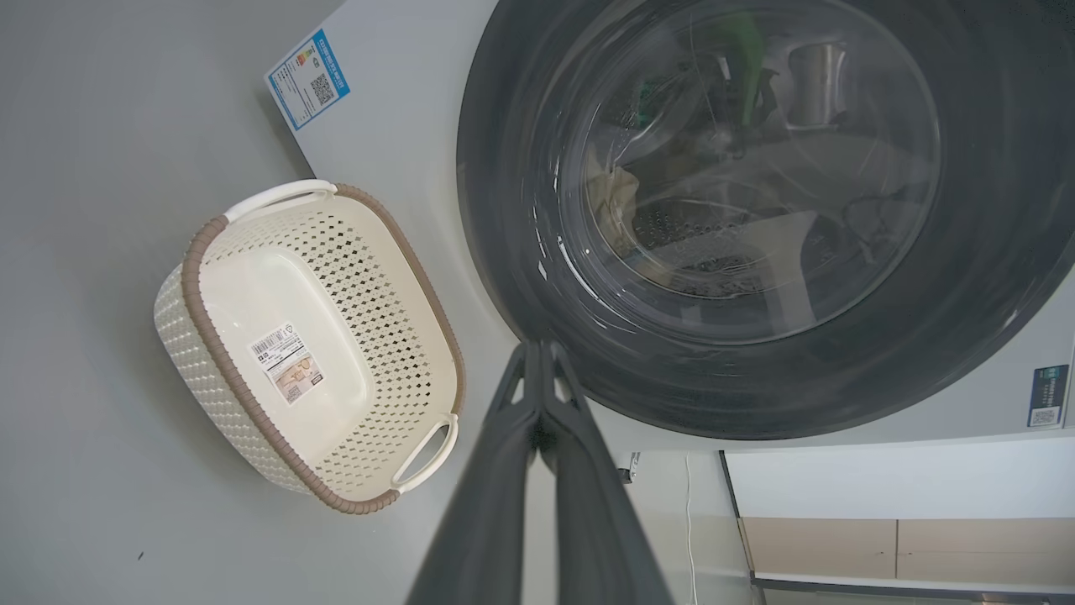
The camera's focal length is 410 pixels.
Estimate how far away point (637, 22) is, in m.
0.335
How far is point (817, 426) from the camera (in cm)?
37.1
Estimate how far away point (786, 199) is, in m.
0.360
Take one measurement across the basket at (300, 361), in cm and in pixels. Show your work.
Actual span ≈ 24.3 cm
Opposite edges: (210, 416), (429, 284)
Apparent span = √((429 − 210)² + (416 − 284)²) = 256 px
